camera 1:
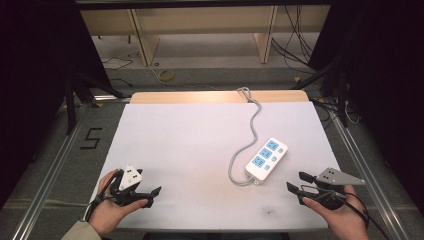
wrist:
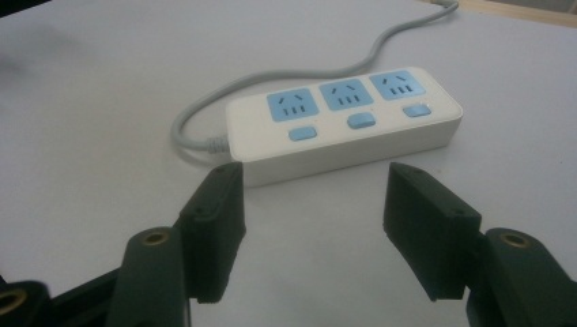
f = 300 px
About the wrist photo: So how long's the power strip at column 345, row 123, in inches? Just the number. 6.5
